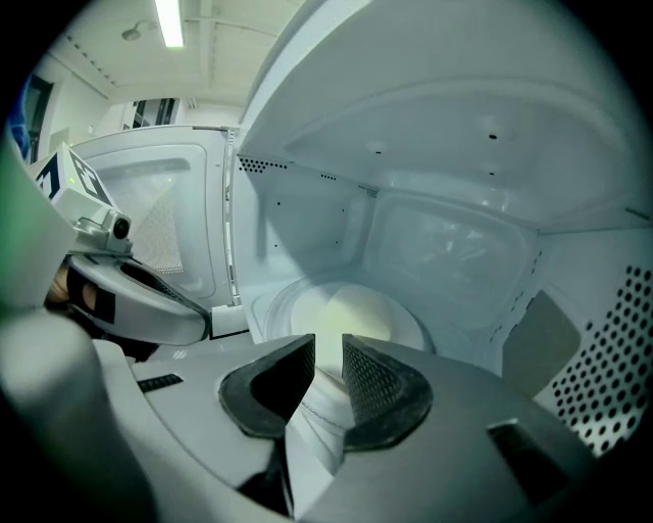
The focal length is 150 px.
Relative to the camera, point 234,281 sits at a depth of 22 centimetres.
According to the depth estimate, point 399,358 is 6 centimetres from the camera.
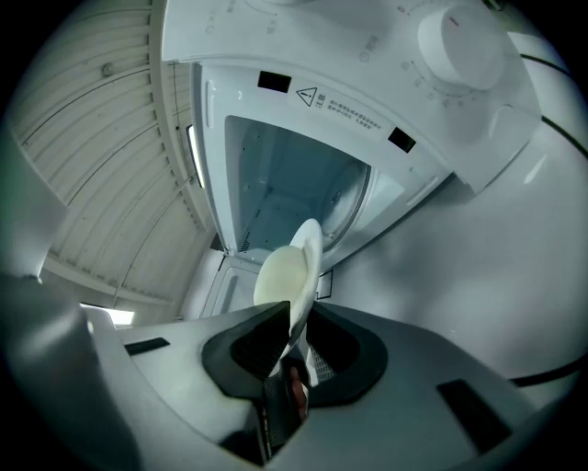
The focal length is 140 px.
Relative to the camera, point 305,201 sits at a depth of 42 centimetres.
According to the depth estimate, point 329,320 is 8 centimetres from the camera.
